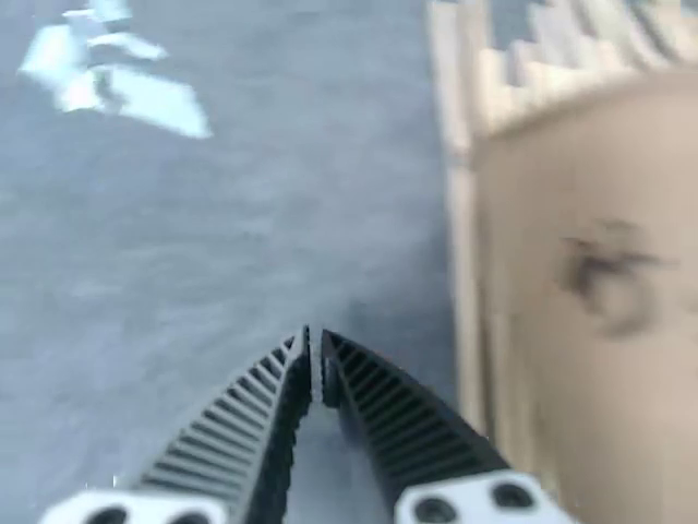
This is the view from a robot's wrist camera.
- Distance from camera: which is greater, the point at [14, 451] or the cup at [589, 294]?
a: the point at [14, 451] b: the cup at [589, 294]
- a: the point at [14, 451]
- How far off is the point at [585, 366] from the point at [14, 451]?
a: 8 cm b: 15 cm c: 31 cm
- b: 15 cm
- Depth estimate for the point at [662, 437], please.
a: 20 cm b: 43 cm c: 94 cm d: 9 cm
- d: 9 cm
- Depth estimate for the point at [585, 366], please.
a: 10 cm b: 6 cm
- a: 10 cm
- Camera distance of the point at [545, 466]?
a: 14 cm b: 9 cm
- a: 14 cm
- the depth at the point at [64, 42]?
a: 18 cm b: 25 cm
- a: 18 cm
- dist the point at [351, 111] to the cup at [589, 294]?
a: 4 cm b: 10 cm c: 6 cm d: 2 cm
- b: 10 cm
- Give me the range from the camera to the point at [237, 75].
a: 11 cm b: 17 cm
- b: 17 cm
